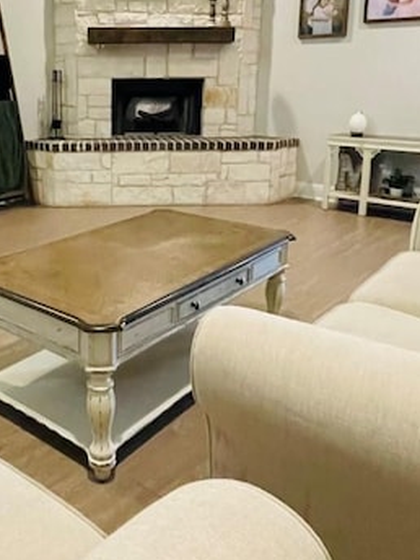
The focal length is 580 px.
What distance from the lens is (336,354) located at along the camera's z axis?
108 cm

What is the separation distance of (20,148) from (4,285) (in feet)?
10.7

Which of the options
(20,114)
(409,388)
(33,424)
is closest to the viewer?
(409,388)

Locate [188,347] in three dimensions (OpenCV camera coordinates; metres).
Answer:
(-0.11, 0.26, 2.45)

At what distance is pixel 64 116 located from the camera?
501 cm

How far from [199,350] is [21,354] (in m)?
1.35

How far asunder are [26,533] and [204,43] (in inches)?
185

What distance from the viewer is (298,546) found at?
0.73 meters

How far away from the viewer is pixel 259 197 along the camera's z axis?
5.15 metres

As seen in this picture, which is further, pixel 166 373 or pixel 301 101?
pixel 301 101

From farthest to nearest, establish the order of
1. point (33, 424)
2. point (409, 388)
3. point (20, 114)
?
point (20, 114) > point (33, 424) > point (409, 388)

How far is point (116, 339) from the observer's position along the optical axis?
164 cm

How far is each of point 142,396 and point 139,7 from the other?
3.82 meters

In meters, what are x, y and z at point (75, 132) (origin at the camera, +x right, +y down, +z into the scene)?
(-1.22, -1.34, 5.01)

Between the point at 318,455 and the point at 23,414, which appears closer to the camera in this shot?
the point at 318,455

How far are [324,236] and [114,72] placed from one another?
7.53 ft

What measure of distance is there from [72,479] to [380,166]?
4.10 m

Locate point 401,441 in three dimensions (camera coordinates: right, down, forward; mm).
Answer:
(272, 232, 1003)

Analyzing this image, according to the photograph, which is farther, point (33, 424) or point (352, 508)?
point (33, 424)

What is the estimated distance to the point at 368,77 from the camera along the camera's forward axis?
4.93 m

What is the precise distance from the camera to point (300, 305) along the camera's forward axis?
9.80 feet

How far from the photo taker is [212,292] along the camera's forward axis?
203 centimetres

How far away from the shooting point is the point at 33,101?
4901mm
